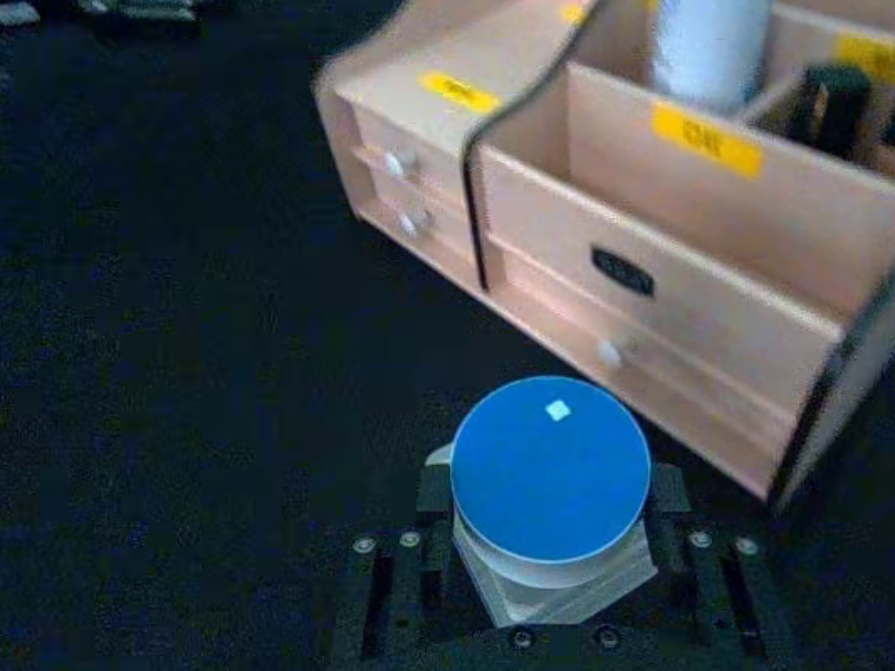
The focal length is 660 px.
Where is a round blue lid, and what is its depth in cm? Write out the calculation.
Location: (526, 502)
Edges: (452, 470), (649, 470)
Apparent size = 649 − 452 = 197 px
True size ≈ 4.5 cm
Distance = focal length × true size / apparent size = 660 × 4.5 / 197 = 15.1 cm
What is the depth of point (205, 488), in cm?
27.6
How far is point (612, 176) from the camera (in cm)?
31.4
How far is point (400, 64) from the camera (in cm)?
35.4
